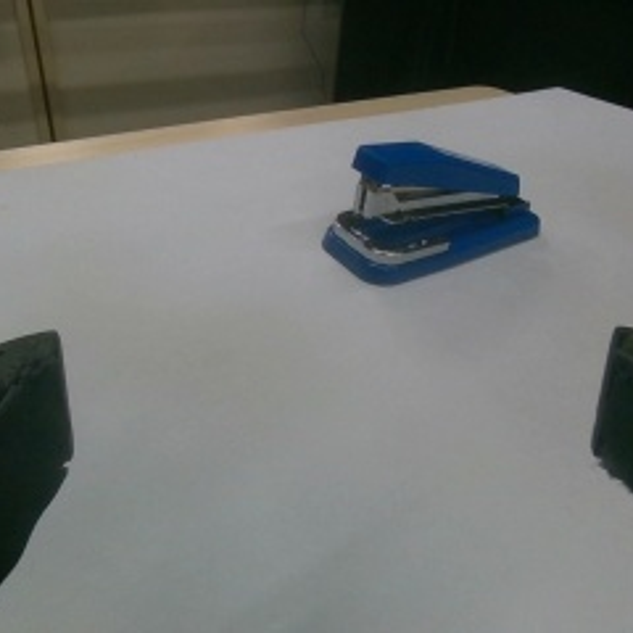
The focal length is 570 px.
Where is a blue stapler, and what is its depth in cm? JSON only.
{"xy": [439, 212], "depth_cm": 31.2}
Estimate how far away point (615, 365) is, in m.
0.08
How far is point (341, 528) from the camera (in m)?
0.18
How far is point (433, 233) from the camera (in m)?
0.31
